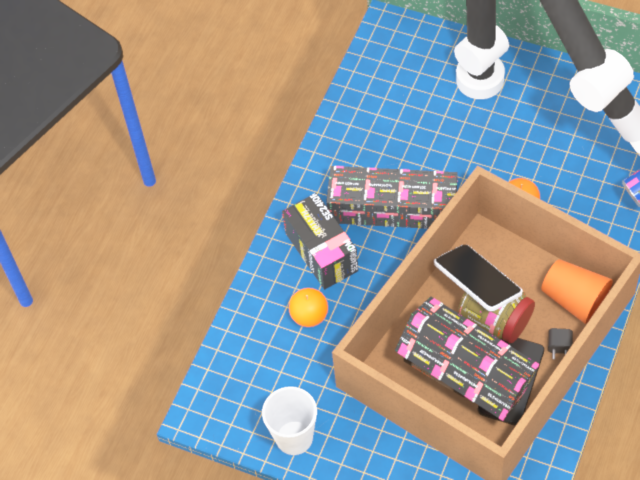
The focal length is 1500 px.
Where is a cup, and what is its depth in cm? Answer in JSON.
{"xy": [290, 419], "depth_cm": 229.9}
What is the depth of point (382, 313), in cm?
230.8
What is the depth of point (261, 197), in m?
3.249
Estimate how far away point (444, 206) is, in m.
2.417
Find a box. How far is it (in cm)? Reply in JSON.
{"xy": [466, 357], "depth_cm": 219.7}
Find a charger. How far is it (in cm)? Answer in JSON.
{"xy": [559, 341], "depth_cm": 232.1}
